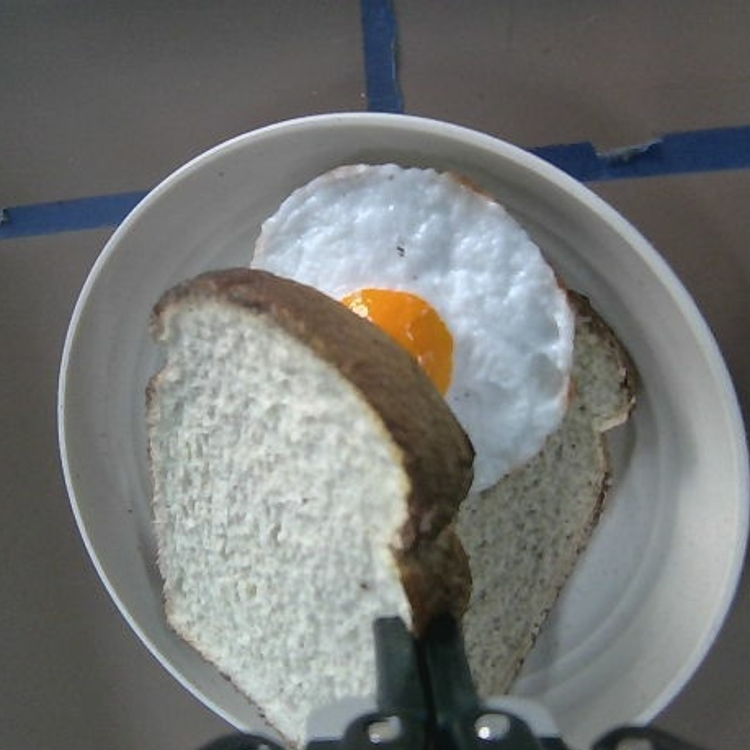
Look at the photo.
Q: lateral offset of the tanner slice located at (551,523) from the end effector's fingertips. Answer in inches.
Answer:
I'd say 1.6 inches right.
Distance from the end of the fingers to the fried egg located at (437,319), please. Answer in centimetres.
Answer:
About 8.1 centimetres straight-line.
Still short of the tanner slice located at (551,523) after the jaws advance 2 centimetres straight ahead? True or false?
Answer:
true
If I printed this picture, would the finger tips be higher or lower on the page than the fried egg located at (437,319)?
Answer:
The finger tips are lower in the picture.
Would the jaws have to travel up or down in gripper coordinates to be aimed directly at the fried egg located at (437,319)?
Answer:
The gripper should go up.
